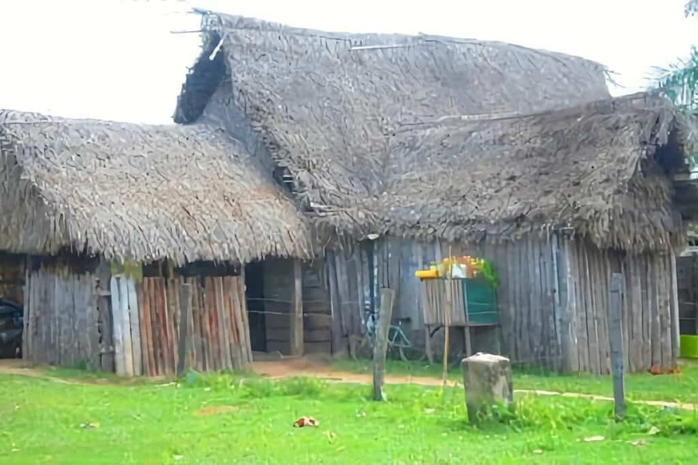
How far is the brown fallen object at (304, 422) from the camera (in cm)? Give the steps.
Edges: (293, 424), (319, 424)
Real size ≈ 24.2 cm
Size in pixels = 319 − 293 = 26 px
Focal length ≈ 1090 px
Depth = focal length × real size / size in pixels = 1090 × 24.2 / 26 = 1014.5 cm
